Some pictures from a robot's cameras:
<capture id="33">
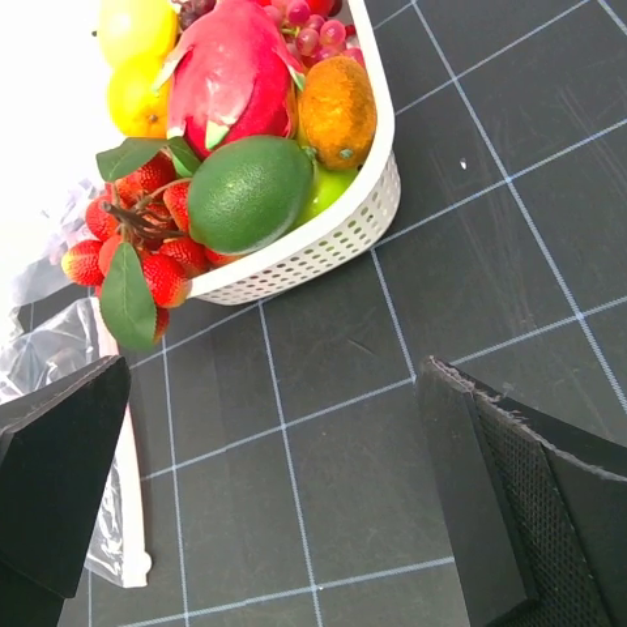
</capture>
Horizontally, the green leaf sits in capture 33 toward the left.
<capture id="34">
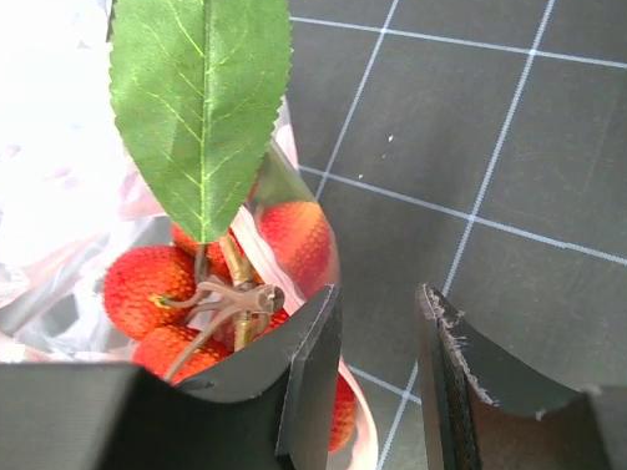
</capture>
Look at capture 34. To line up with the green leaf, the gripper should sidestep left.
